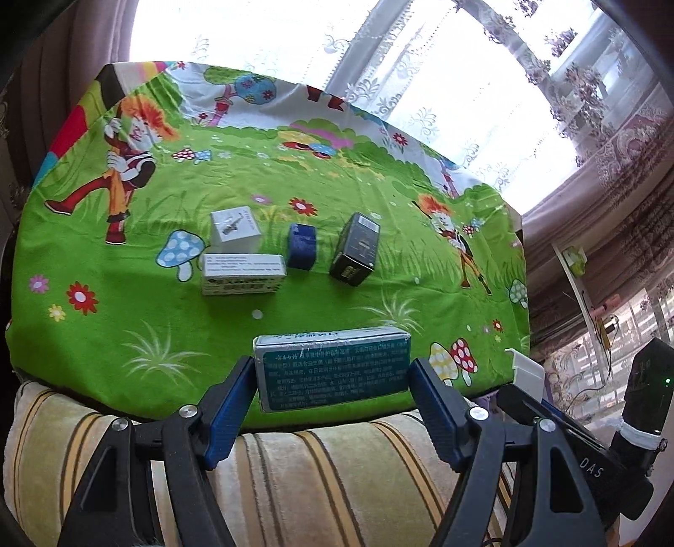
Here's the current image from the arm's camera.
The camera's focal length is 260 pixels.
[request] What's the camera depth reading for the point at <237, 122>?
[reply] Approx. 0.397 metres
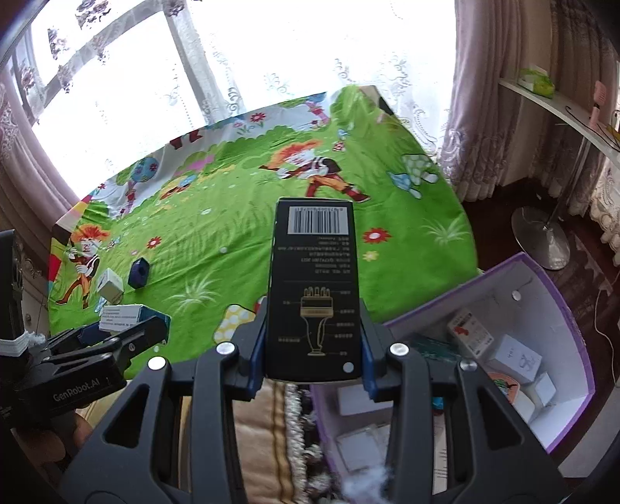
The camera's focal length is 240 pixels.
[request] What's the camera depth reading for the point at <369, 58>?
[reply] Approx. 0.595 metres
